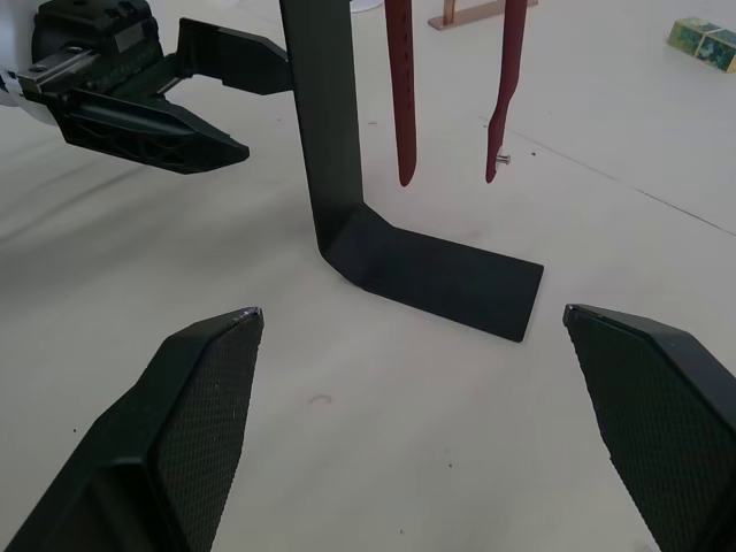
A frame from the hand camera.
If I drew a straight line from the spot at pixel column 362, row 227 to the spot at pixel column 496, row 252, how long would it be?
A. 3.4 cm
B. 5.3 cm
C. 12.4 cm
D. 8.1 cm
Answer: D. 8.1 cm
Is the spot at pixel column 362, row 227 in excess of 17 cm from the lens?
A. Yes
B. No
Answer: A. Yes
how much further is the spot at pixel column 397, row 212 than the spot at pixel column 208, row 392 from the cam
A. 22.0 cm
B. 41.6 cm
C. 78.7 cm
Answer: A. 22.0 cm
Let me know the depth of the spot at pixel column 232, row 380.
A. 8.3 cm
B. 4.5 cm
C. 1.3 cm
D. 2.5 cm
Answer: A. 8.3 cm
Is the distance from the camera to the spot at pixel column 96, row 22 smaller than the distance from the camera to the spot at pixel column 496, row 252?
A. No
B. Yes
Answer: B. Yes
